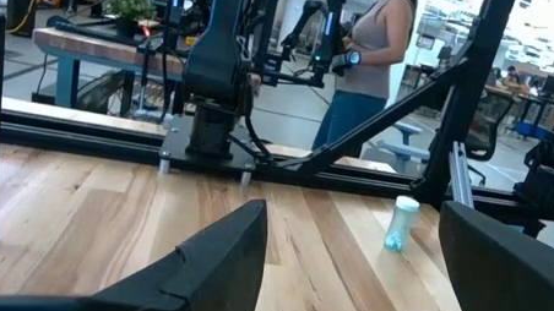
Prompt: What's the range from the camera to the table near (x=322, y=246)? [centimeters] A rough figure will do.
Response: Approx. 44cm

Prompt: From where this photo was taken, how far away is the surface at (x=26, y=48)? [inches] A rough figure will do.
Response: Approx. 172in

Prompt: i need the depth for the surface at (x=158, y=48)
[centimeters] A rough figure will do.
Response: Approx. 157cm

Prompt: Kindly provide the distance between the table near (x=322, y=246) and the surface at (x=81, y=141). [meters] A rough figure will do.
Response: Approx. 0.33m

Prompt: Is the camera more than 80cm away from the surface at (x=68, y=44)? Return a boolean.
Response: True

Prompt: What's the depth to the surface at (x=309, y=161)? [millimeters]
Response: Approx. 592mm

